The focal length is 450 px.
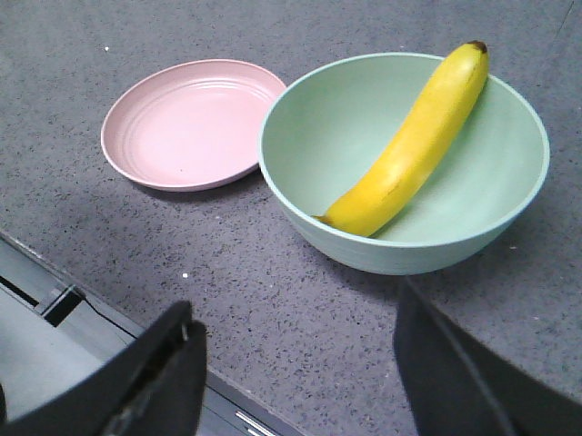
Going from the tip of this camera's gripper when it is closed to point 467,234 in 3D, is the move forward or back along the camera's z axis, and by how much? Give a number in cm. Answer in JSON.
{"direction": "forward", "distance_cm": 13.8}

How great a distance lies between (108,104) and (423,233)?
0.389 meters

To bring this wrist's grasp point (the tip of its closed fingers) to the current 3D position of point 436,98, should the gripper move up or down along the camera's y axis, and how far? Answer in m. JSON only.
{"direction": "up", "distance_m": 0.114}

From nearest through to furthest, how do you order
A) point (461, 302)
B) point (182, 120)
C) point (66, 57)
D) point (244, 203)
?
1. point (461, 302)
2. point (244, 203)
3. point (182, 120)
4. point (66, 57)

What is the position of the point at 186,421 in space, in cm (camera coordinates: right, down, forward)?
(-2.3, 4.8, 10.1)

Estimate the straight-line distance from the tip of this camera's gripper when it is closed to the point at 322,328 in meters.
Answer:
0.224

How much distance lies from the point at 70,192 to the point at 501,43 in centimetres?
51.3

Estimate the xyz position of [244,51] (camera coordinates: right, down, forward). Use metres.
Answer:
(-0.057, -0.202, 0.580)

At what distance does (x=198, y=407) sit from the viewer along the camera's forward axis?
11.0 cm

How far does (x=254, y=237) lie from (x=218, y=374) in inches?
4.67

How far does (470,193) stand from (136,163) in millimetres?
313

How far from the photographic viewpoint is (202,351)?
112 millimetres

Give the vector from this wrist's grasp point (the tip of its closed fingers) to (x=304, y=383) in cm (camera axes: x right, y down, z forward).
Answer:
(0.8, 8.9, 19.2)

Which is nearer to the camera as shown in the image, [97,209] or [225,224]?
[225,224]

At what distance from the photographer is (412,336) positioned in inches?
3.95

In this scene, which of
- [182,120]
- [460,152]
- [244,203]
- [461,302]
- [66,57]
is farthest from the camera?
[66,57]

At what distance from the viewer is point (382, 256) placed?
271mm

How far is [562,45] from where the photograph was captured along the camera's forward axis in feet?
1.733

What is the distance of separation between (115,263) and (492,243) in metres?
0.314

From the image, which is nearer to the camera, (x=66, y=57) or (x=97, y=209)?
(x=97, y=209)

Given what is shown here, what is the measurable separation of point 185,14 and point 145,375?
666mm

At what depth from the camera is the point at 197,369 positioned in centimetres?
10.8

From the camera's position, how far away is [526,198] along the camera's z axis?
0.269 m

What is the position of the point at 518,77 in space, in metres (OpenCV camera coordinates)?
(0.253, -0.143, 0.497)

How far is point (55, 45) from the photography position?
629 millimetres

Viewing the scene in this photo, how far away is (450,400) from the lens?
8.0 cm

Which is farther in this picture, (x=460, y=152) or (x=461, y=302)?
(x=460, y=152)
